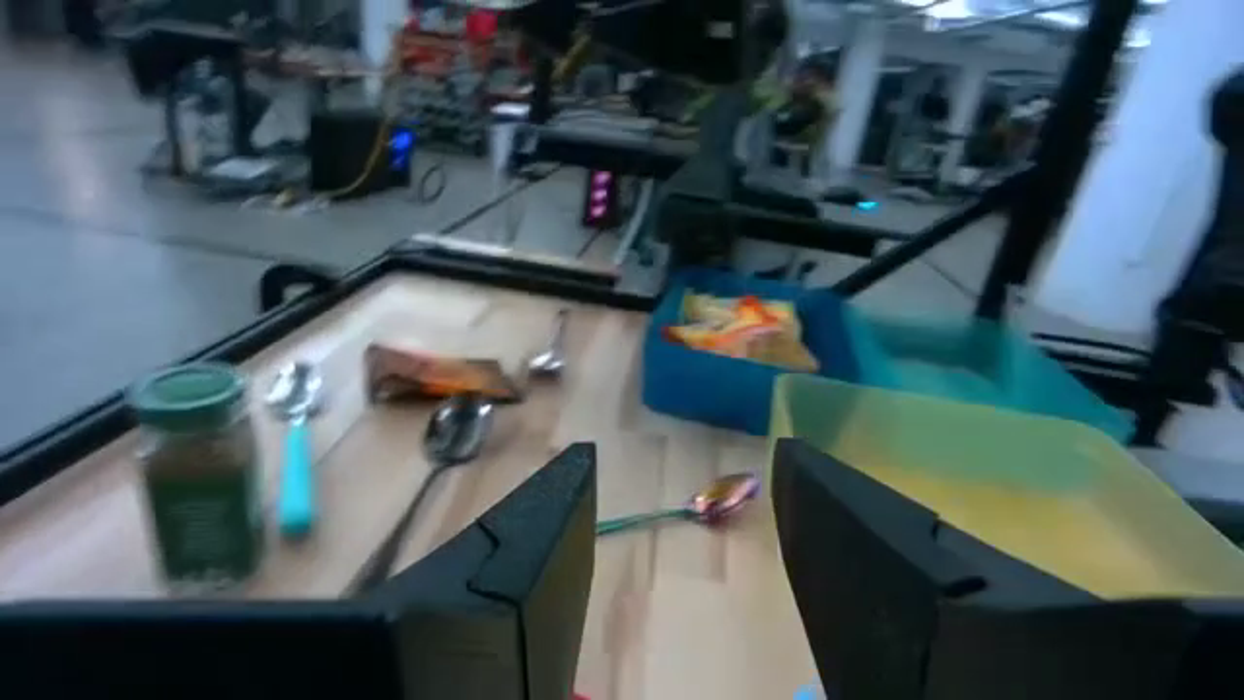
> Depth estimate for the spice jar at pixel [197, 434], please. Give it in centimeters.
Approximately 27.8 cm.
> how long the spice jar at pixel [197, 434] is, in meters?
Approximately 0.111 m.
